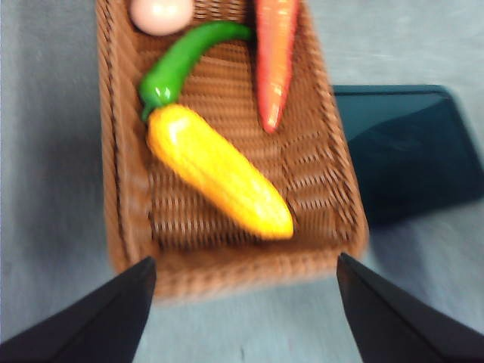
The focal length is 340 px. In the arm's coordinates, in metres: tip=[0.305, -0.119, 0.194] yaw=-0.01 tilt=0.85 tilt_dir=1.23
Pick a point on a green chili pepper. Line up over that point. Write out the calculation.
Green chili pepper: at (182, 63)
Going straight down, the gripper lands at: (189, 298)
Error right in the picture ~ -0.017 m
Error up in the picture ~ 0.196 m
Picture right, in the arm's axes = (cos(yaw), sin(yaw)) = (cos(-0.01), sin(-0.01)) = (1.000, -0.010)
Picture up, in the arm's axes = (-sin(yaw), cos(yaw)) = (0.010, 1.000)
Move = error right * picture right + error up * picture up = -0.017 * (1.000, -0.010) + 0.196 * (0.010, 1.000) = (-0.015, 0.196) m
New position = tip + move = (0.305, -0.119) + (-0.015, 0.196) = (0.290, 0.077) m
Distance to move = sqrt((-0.015)**2 + 0.196**2) = 0.197 m
Lined up to begin with (within 0.02 m)? 0.197 >= 0.02, so no
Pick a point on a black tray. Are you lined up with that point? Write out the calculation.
Black tray: at (408, 151)
Going straight down, the gripper lands at: (189, 298)
Error right in the picture ~ 0.269 m
Error up in the picture ~ 0.185 m
Picture right, in the arm's axes = (cos(yaw), sin(yaw)) = (cos(-0.01), sin(-0.01)) = (1.000, -0.010)
Picture up, in the arm's axes = (-sin(yaw), cos(yaw)) = (0.010, 1.000)
Move = error right * picture right + error up * picture up = 0.269 * (1.000, -0.010) + 0.185 * (0.010, 1.000) = (0.271, 0.182) m
New position = tip + move = (0.305, -0.119) + (0.271, 0.182) = (0.576, 0.063) m
Distance to move = sqrt(0.271**2 + 0.182**2) = 0.326 m
Lined up (within 0.02 m)? 0.326 >= 0.02, so no
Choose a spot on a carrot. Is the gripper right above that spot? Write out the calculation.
Carrot: at (276, 57)
Going straight down, the gripper lands at: (189, 298)
Error right in the picture ~ 0.069 m
Error up in the picture ~ 0.221 m
Picture right, in the arm's axes = (cos(yaw), sin(yaw)) = (cos(-0.01), sin(-0.01)) = (1.000, -0.010)
Picture up, in the arm's axes = (-sin(yaw), cos(yaw)) = (0.010, 1.000)
Move = error right * picture right + error up * picture up = 0.069 * (1.000, -0.010) + 0.221 * (0.010, 1.000) = (0.071, 0.220) m
New position = tip + move = (0.305, -0.119) + (0.071, 0.220) = (0.376, 0.101) m
Distance to move = sqrt(0.071**2 + 0.220**2) = 0.231 m
Lined up (within 0.02 m)? 0.231 >= 0.02, so no
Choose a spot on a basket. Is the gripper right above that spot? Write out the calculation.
Basket: at (318, 174)
Going straight down, the gripper lands at: (189, 298)
Error right in the picture ~ 0.112 m
Error up in the picture ~ 0.111 m
Picture right, in the arm's axes = (cos(yaw), sin(yaw)) = (cos(-0.01), sin(-0.01)) = (1.000, -0.010)
Picture up, in the arm's axes = (-sin(yaw), cos(yaw)) = (0.010, 1.000)
Move = error right * picture right + error up * picture up = 0.112 * (1.000, -0.010) + 0.111 * (0.010, 1.000) = (0.113, 0.110) m
New position = tip + move = (0.305, -0.119) + (0.113, 0.110) = (0.418, -0.009) m
Distance to move = sqrt(0.113**2 + 0.110**2) = 0.158 m
Lined up (within 0.02 m)? 0.158 >= 0.02, so no
